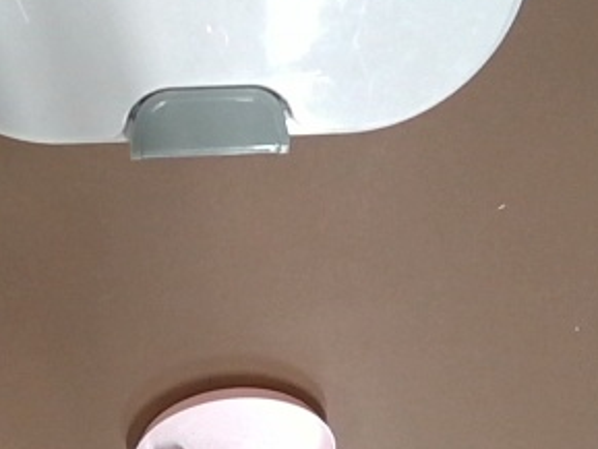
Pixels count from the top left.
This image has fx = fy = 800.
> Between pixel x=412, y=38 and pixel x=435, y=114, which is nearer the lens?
Pixel x=412, y=38.
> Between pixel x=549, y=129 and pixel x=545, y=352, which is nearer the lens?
Pixel x=549, y=129.
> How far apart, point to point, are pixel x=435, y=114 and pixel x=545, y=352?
0.275 m.
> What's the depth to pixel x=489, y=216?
0.589 m.
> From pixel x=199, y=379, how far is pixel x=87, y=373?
0.092 m.
